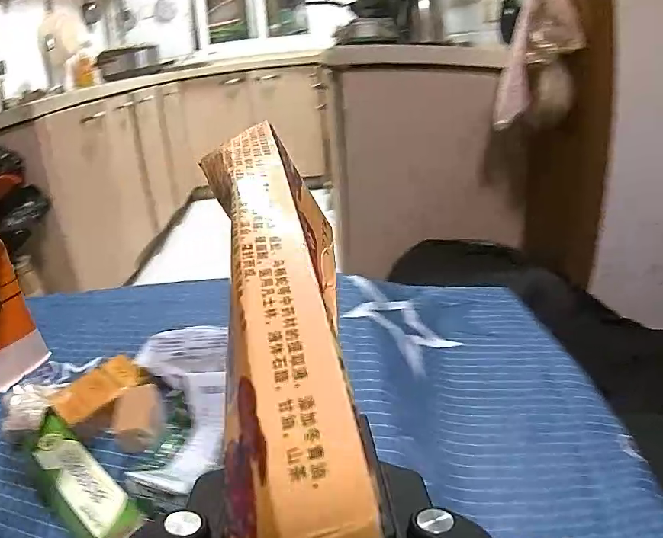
nearer of point (265, 344) and point (120, 187): point (265, 344)
can see the green box: yes
point (242, 45) distance from lens: 109.5 inches
flat yellow cardboard box position in the image: (283, 352)
pixel of the yellow carton: (99, 387)
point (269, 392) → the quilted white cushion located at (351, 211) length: no quilted white cushion in view
the table located at (497, 428) distance from viewpoint: 15.3 inches
